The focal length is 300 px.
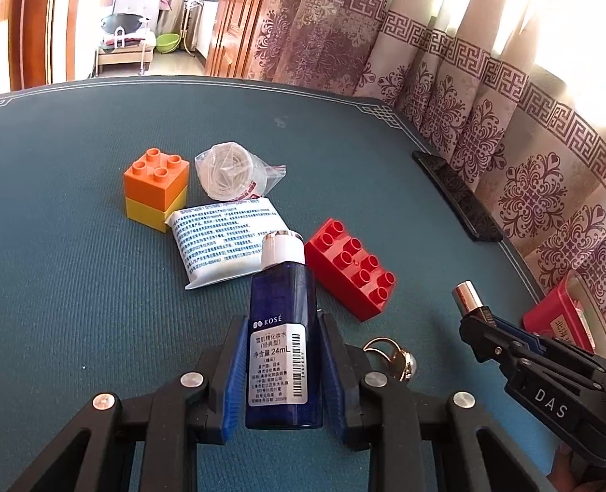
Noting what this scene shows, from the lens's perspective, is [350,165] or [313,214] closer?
[313,214]

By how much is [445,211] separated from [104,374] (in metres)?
0.363

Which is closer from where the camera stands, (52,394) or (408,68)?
(52,394)

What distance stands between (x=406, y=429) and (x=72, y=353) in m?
0.152

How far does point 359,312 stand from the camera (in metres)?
0.185

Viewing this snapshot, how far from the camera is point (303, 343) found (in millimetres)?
101

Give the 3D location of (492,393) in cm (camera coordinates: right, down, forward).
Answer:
(15.3, 11.5, 17.9)

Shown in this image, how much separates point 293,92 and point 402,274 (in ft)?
1.113

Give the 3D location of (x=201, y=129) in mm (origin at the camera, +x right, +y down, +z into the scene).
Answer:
(-102, -120, 275)

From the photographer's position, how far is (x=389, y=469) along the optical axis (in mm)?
45

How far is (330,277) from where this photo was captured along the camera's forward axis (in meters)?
0.182

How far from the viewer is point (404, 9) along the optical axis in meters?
0.374

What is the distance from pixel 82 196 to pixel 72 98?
20.2cm

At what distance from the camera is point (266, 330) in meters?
0.105

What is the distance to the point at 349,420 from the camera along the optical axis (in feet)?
0.210

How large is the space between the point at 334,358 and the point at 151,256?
0.132 metres

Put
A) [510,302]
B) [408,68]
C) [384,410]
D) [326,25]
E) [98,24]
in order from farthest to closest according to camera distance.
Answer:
[98,24] > [408,68] > [326,25] > [510,302] > [384,410]

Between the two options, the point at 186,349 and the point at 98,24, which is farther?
the point at 98,24

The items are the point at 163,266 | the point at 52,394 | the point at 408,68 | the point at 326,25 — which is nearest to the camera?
the point at 52,394

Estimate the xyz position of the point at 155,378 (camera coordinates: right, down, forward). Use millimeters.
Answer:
(-71, 65, 122)

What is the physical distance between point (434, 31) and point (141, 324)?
0.563 m

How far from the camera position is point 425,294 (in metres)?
0.224

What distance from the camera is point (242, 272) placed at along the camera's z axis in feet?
0.552
